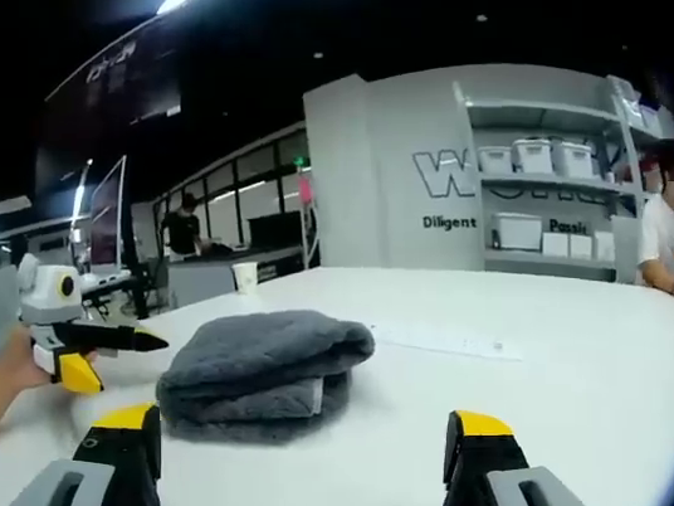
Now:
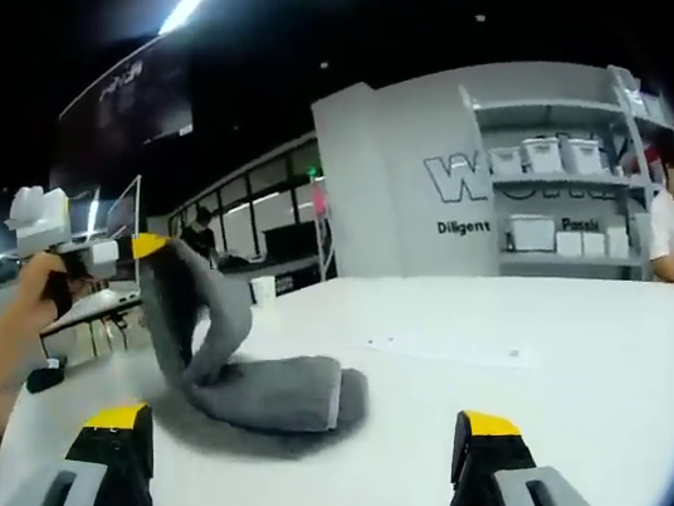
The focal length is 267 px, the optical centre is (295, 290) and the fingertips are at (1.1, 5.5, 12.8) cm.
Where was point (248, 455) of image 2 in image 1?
[234, 440]
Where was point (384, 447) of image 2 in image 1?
[371, 434]
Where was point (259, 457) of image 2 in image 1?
[246, 442]
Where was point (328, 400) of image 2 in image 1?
[312, 386]
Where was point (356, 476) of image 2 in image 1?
[344, 463]
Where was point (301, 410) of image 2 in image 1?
[285, 396]
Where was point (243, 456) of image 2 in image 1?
[229, 441]
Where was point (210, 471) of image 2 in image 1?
[198, 455]
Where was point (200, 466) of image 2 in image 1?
[186, 449]
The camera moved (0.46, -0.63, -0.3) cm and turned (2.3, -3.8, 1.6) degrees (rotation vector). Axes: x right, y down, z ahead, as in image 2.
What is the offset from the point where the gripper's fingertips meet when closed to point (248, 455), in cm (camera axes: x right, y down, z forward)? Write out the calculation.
Match in image 1: (234, 440)
Lens distortion: too large to triangulate
Depth ~ 20.3 cm
Right of the camera ~ -4.2 cm
Down from the camera ~ 14.6 cm
Offset = (right, down, depth) - fingertips = (-4.2, 14.6, 20.3) - (1.1, 5.5, 12.8) = (-5.3, 9.1, 7.5) cm
Is that point where the fingertips would close? no
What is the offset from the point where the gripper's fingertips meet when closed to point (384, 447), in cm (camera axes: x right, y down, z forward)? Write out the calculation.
Match in image 1: (371, 434)
Lens distortion: too large to triangulate
Depth ~ 18.9 cm
Right of the camera ~ 7.5 cm
Down from the camera ~ 13.3 cm
Offset = (right, down, depth) - fingertips = (7.5, 13.3, 18.9) - (1.1, 5.5, 12.8) = (6.4, 7.8, 6.1) cm
Is that point where the fingertips would close? no
